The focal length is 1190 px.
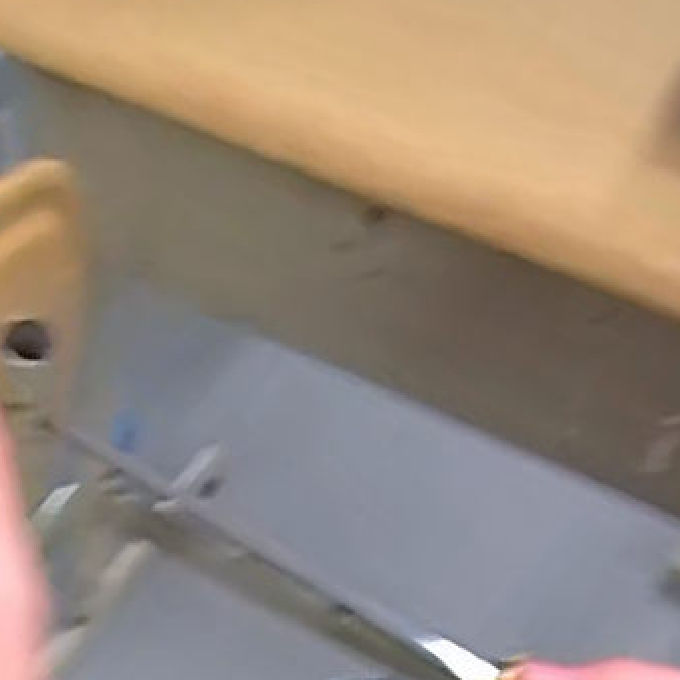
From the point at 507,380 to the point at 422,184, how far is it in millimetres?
147

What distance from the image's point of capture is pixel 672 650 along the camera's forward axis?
124.3cm

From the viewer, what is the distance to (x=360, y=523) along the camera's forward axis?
1.241 metres

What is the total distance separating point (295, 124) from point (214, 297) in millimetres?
175

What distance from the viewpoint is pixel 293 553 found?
1274mm

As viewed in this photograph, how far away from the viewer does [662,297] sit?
0.394 meters

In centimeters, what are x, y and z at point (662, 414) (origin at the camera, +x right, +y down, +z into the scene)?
(12.7, 3.1, 50.1)

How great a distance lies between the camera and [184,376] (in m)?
1.171

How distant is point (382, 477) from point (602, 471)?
67.6cm

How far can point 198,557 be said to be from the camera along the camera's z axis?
95.0 centimetres

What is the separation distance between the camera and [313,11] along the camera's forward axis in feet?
1.569

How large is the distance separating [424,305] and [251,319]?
98 millimetres

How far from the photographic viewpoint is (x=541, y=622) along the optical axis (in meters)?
1.250

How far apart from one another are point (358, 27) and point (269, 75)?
2.42 inches

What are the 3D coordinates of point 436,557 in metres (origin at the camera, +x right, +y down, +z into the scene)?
(0.096, 0.225, 1.237)

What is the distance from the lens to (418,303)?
1.696 ft

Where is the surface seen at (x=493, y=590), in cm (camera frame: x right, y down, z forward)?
(15.3, 25.7, 123.9)

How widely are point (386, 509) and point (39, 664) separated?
3.267 ft
